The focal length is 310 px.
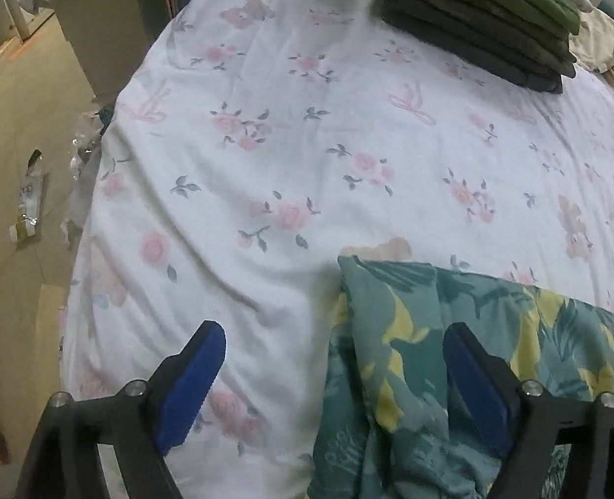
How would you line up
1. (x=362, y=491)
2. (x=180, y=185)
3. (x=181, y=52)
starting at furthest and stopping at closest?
1. (x=181, y=52)
2. (x=180, y=185)
3. (x=362, y=491)

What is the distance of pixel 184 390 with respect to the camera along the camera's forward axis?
78mm

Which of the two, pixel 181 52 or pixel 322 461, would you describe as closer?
pixel 322 461

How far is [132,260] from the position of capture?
164 millimetres

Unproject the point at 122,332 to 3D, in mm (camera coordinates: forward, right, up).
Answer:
(146, -105, -47)

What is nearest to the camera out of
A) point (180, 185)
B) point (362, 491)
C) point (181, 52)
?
point (362, 491)

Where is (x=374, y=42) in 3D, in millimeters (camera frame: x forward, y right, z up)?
(282, 72, 235)

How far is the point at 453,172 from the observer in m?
0.230

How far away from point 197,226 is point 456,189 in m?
0.197

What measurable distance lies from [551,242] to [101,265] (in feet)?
1.195

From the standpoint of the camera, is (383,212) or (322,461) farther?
(383,212)

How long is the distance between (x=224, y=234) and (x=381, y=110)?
0.568 ft

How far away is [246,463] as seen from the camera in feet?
0.458

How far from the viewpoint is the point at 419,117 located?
24.8cm

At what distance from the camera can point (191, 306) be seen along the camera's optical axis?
0.539 feet

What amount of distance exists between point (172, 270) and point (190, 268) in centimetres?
1.1

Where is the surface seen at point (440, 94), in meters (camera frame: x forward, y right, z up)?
(0.268, 0.137, 0.163)

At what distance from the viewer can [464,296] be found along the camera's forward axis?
0.165 metres

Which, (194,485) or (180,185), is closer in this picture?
(194,485)

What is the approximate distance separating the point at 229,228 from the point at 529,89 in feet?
1.452

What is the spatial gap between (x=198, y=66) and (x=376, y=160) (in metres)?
0.193

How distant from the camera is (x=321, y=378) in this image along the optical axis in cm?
16.0

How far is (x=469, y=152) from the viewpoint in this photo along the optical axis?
0.797ft
